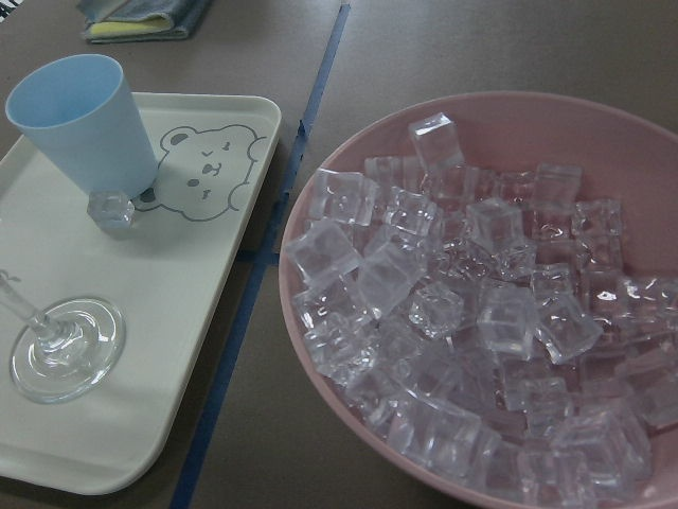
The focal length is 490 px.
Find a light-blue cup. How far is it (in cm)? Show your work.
Position in the image: (74, 106)
Endpoints: (55, 164), (130, 89)
Size in the image = sqrt((130 - 55)^2 + (164 - 89)^2) = 106 px
Real size ≈ 7.3 cm
Distance from the camera = focal length * real size / size in the image = 490 * 7.3 / 106 = 33.7 cm
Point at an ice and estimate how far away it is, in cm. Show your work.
Position in the image: (109, 207)
Endpoints: (110, 191), (110, 228)
Size in the image = 228 - 191 = 37 px
Real size ≈ 2.7 cm
Distance from the camera = focal length * real size / size in the image = 490 * 2.7 / 37 = 35.8 cm
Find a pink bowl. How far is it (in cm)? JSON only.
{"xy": [512, 132], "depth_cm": 27.7}
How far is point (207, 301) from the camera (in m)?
0.317
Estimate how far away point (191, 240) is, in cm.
34.8
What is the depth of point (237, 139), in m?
0.404
